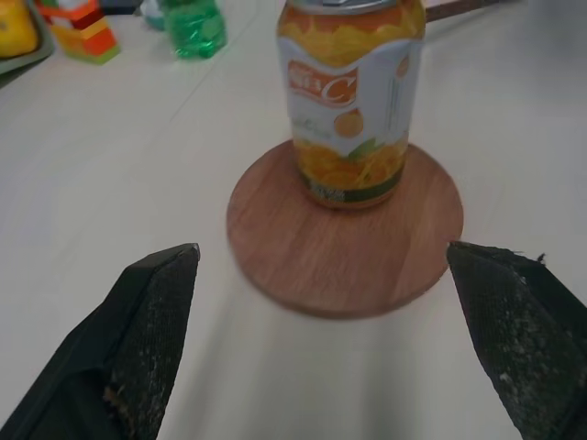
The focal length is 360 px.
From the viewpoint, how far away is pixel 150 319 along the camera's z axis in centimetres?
7.1

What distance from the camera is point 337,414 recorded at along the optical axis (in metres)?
0.160

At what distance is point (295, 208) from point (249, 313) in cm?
6.9

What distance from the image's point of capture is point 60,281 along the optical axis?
224mm

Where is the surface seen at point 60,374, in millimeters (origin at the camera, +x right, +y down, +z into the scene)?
(-36, 24, 56)

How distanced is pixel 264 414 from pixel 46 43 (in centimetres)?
48.7

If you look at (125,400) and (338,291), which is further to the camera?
(338,291)

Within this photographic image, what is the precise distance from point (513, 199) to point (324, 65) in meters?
0.148

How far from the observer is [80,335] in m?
0.061

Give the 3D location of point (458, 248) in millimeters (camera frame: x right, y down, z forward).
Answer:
(44, 7, 97)

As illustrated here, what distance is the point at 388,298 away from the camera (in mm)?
181

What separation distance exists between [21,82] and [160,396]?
18.44 inches

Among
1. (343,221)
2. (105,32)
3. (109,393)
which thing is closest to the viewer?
(109,393)

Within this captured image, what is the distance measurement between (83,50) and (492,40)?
16.34 inches

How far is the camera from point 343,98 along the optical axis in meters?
0.155

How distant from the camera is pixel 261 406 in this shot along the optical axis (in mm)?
165

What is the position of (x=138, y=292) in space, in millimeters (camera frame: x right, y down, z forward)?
(-30, 14, 70)

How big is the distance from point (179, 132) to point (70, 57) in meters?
0.239

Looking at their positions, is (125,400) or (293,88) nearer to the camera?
(125,400)

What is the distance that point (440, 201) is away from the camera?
21.1cm

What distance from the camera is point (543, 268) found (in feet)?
0.243

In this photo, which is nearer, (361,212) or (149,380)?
(149,380)

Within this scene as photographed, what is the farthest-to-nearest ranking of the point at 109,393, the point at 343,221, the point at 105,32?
the point at 105,32, the point at 343,221, the point at 109,393
